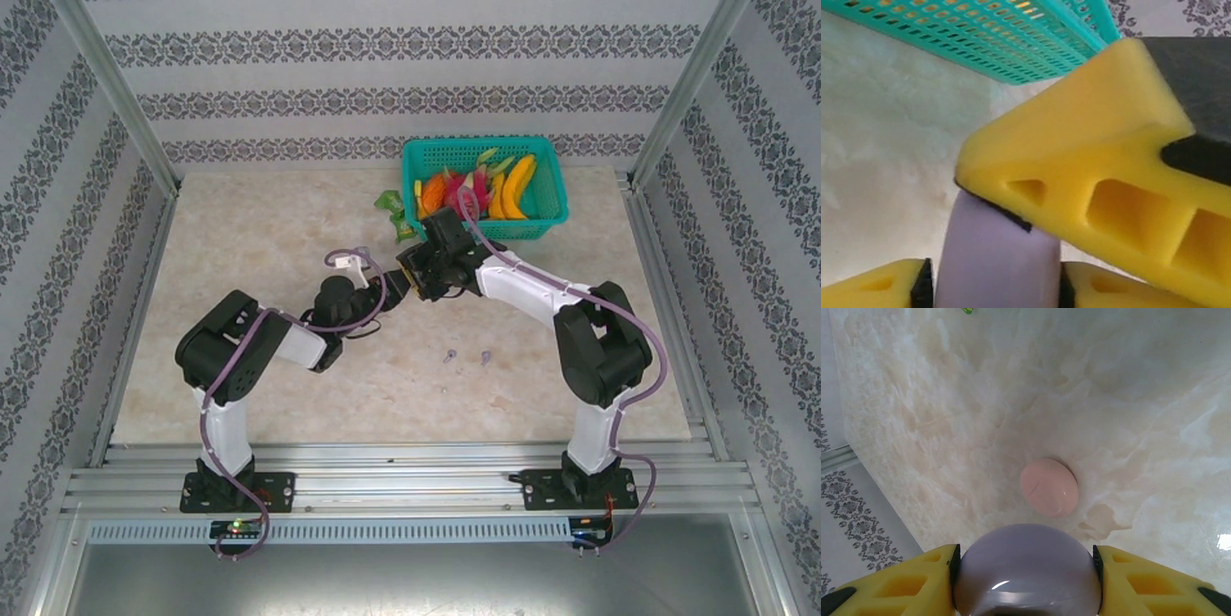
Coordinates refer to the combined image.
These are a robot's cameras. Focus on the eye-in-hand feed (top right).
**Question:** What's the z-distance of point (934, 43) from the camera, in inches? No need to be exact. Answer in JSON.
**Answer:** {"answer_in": 12}

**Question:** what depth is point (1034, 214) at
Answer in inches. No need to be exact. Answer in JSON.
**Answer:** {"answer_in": 3}

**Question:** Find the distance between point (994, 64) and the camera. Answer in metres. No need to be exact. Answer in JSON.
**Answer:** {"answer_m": 0.37}

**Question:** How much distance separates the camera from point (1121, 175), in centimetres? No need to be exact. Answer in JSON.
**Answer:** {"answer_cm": 7}

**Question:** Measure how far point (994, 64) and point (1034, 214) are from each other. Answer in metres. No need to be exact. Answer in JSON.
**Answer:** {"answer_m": 0.30}

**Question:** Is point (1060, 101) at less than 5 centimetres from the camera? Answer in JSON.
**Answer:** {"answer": false}

